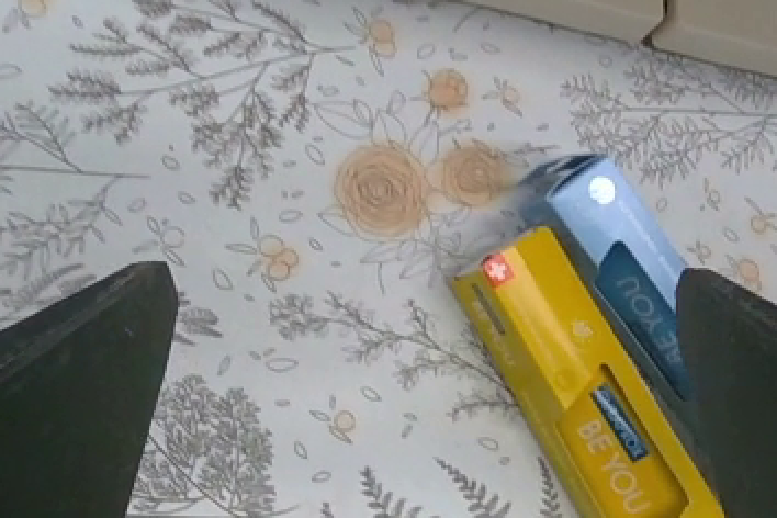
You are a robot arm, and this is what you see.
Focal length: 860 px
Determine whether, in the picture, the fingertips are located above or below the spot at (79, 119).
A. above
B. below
B. below

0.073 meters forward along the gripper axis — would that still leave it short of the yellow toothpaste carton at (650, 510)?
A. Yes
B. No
B. No

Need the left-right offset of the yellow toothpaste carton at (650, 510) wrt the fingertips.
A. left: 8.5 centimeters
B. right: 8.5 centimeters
B. right: 8.5 centimeters

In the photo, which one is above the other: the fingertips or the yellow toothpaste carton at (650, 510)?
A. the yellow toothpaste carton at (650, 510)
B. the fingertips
B. the fingertips

